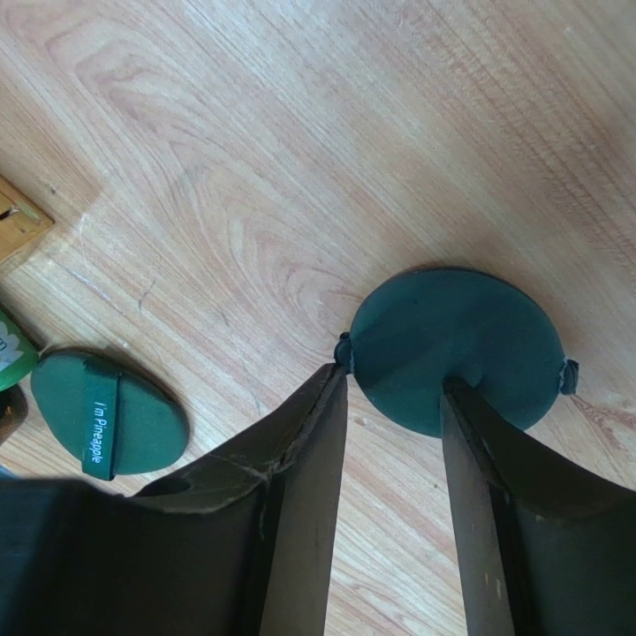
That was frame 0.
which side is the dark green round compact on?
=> right
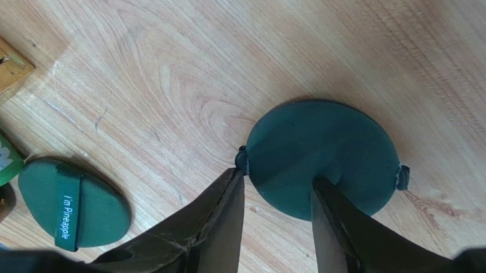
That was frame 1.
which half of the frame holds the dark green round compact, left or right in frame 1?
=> right
